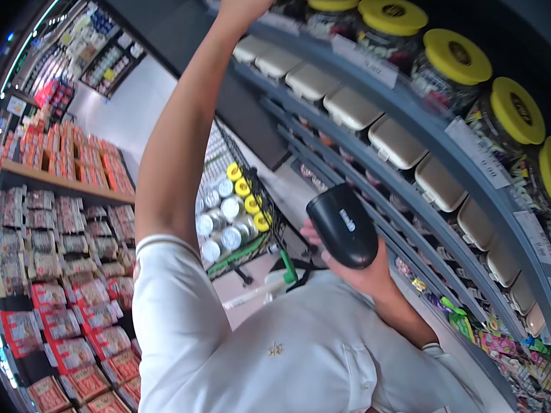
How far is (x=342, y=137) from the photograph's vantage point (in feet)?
1.523

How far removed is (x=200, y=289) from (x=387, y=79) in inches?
12.58

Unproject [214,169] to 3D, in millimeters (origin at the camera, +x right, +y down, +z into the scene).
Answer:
(-354, -212, 1250)

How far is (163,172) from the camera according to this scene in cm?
21.4

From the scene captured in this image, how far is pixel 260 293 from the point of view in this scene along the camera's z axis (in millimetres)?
605

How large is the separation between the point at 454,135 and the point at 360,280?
213 millimetres

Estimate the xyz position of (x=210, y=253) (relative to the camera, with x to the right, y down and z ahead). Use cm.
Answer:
(-28.0, 19.5, 90.8)

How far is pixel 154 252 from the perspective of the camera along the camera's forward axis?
0.189m

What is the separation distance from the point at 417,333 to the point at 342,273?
21.8cm

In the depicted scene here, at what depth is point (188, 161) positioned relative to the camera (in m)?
0.233

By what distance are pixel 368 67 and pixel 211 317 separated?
13.59 inches

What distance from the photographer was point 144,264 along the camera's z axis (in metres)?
0.179

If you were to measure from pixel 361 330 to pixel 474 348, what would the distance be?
5.053 ft

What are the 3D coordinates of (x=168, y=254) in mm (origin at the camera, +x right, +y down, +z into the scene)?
(-103, 44, 192)

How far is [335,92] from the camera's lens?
0.415m

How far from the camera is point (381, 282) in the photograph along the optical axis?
0.266 m

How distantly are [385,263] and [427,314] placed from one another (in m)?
1.531

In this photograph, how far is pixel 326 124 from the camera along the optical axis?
0.479 meters
